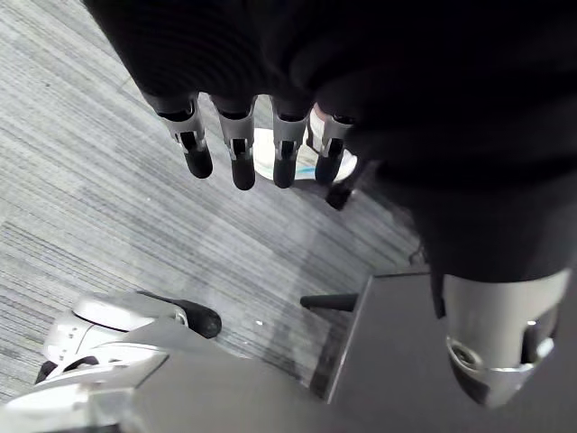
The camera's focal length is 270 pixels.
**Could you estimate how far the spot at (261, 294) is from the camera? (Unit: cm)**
65.5 centimeters

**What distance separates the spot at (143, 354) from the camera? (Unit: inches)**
6.4 inches

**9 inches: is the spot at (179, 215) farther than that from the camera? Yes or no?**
Yes

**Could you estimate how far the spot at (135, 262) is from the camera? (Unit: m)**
0.538 meters

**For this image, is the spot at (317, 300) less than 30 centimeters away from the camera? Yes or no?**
No

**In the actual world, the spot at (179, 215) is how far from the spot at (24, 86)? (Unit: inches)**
14.1 inches

